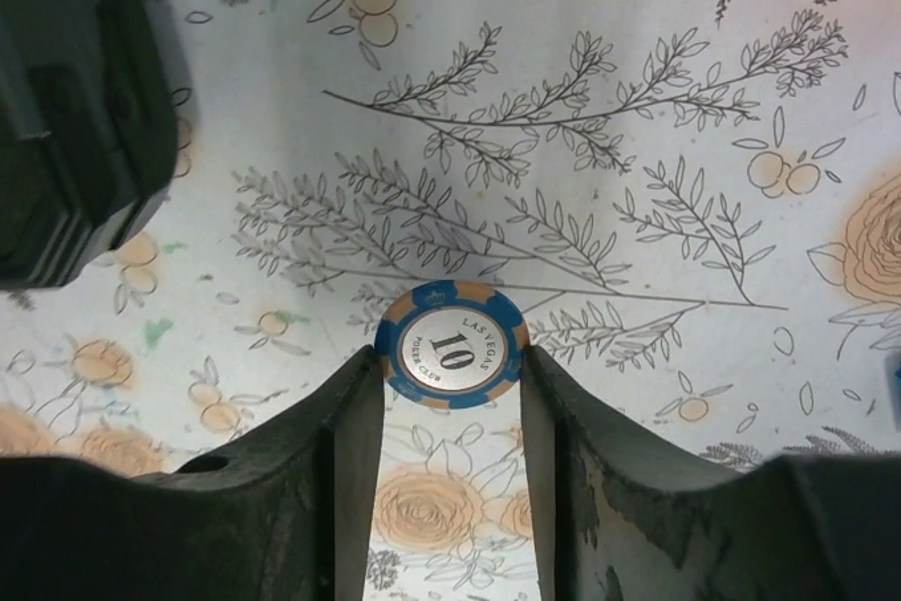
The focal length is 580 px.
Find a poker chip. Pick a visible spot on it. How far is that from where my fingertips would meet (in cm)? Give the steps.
Where the fingertips would meet: at (452, 359), depth: about 14.9 cm
Poker chip: at (451, 334), depth: about 14.4 cm
Forward = object depth - fingertip depth = 14.4 - 14.9 = -0.5 cm
Right of the fingertips: about 0.0 cm
Down from the fingertips: about -0.7 cm
Total distance = sqrt(forward^2 + right^2 + down^2) = sqrt((-0.5)^2 + 0.0^2 + (-0.7)^2) = 0.9 cm
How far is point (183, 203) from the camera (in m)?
0.152
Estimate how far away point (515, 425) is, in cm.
18.5
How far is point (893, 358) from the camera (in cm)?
17.0
